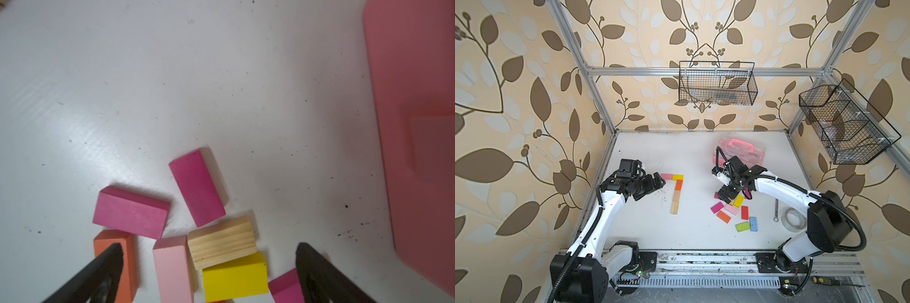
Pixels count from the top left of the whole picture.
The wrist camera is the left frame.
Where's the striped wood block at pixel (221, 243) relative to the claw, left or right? Right, as far as I can tell.
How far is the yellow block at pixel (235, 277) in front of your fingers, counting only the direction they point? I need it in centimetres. Looks like 3.9 centimetres.
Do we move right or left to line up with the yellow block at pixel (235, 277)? Right for the yellow block at pixel (235, 277).
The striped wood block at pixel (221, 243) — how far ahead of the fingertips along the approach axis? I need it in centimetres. I'd say 5.0 centimetres.
